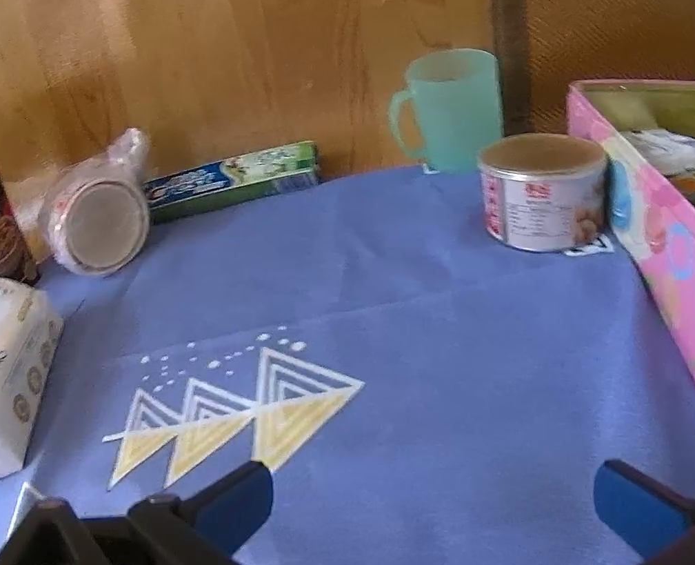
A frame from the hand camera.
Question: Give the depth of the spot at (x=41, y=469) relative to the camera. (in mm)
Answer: approximately 231 millimeters

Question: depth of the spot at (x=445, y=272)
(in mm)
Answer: approximately 295 millimeters

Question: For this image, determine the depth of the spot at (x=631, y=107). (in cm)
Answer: approximately 37.3 centimeters

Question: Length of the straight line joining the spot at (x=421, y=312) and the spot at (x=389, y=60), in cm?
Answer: approximately 30.4 centimeters

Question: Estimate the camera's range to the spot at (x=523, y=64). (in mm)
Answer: approximately 434 millimeters

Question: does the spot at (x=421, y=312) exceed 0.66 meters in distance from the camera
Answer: no

